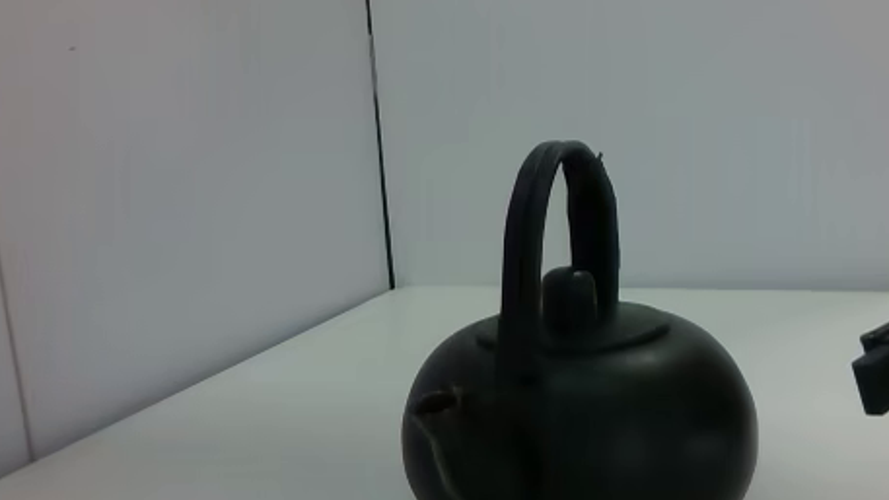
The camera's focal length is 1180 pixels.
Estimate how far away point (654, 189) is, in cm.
87.9
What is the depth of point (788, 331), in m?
0.742
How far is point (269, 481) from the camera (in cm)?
57.2
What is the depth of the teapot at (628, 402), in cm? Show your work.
Real span ≈ 11.5 cm
Edges: (475, 325), (753, 465)
Span in pixels = sqrt((753 - 475)^2 + (465 - 325)^2) = 311 px
Distance = focal length * real span / span in pixels = 1180 * 11.5 / 311 = 43.6 cm
